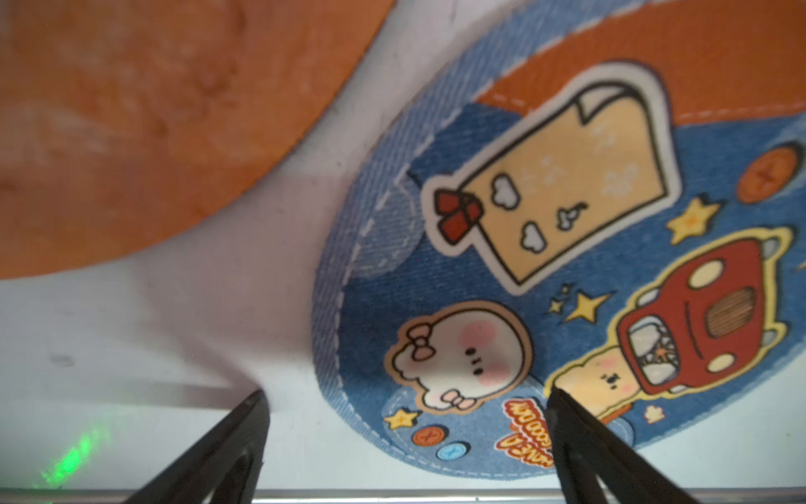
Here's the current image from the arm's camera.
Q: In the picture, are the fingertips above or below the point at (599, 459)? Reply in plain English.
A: In the picture, the fingertips are above the point at (599, 459).
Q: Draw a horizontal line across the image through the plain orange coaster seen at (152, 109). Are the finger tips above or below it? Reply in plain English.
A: In the image, the finger tips are below the plain orange coaster seen at (152, 109).
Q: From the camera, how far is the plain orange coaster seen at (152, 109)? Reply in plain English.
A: The picture puts the plain orange coaster seen at (152, 109) at a depth of 4.8 centimeters.
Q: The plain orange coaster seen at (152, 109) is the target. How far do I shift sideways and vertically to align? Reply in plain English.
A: For the TCP to aim directly at the plain orange coaster seen at (152, 109), the required in-plane correction is 4.2 centimeters to the left and 8.6 centimeters up.
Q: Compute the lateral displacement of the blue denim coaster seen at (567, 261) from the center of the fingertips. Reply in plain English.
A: Measured left/right from the fingertips, the blue denim coaster seen at (567, 261) sits 4.4 centimeters to the right.
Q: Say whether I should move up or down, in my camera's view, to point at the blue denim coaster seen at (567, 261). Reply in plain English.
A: To aim directly at the blue denim coaster seen at (567, 261), the end effector must shift, in its own camera frame, up.
